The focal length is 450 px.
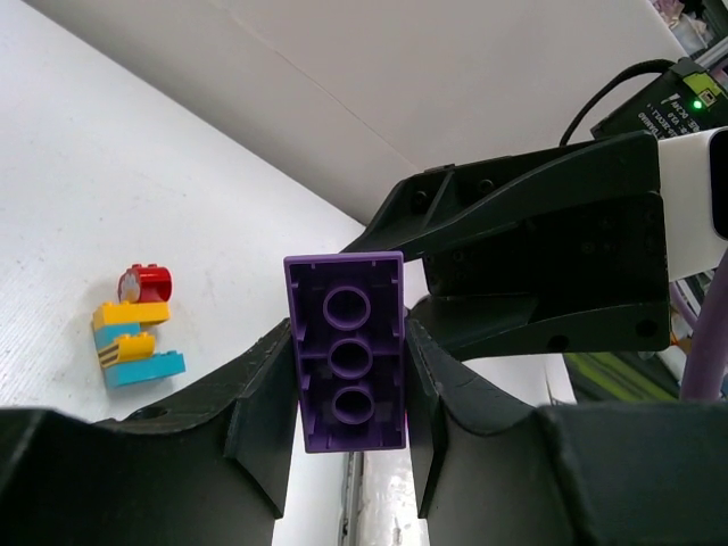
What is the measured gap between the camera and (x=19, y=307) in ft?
1.35

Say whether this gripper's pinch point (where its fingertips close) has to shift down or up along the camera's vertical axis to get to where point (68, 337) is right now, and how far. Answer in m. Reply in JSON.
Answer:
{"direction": "down", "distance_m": 0.040}

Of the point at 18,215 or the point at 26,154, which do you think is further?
the point at 26,154

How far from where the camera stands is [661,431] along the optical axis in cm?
3.3

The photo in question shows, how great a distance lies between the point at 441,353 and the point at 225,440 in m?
0.06

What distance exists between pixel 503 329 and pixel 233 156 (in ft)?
2.16

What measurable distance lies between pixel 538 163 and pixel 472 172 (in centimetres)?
2.7

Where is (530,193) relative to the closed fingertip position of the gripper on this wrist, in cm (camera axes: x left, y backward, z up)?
(-6.4, -1.0, 4.7)

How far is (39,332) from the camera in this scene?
0.41 meters

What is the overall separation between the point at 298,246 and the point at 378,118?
26.1 cm

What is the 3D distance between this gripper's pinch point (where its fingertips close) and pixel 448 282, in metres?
0.08

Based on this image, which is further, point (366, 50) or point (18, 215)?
point (366, 50)

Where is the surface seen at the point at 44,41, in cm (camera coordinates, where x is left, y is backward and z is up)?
(43.6, -59.7, 32.2)

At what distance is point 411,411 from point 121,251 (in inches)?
19.42

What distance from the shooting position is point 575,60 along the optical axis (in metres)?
0.67

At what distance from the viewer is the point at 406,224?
7.31 inches

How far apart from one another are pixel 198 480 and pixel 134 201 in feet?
1.89

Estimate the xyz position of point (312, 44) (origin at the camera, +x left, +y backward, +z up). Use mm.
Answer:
(85, -680, 361)

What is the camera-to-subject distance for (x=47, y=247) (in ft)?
1.49

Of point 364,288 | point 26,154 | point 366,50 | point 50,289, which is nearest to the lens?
point 364,288

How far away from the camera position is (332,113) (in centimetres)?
75.8

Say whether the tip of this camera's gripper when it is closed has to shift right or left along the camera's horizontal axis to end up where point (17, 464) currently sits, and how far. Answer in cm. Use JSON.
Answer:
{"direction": "left", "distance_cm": 2.1}

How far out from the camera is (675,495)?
30mm

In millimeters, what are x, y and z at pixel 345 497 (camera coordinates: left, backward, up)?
(26, -528, -260)

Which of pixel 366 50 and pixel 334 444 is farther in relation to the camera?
pixel 366 50

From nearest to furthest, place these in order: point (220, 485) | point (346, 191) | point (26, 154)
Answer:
point (220, 485)
point (26, 154)
point (346, 191)

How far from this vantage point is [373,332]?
0.13 m
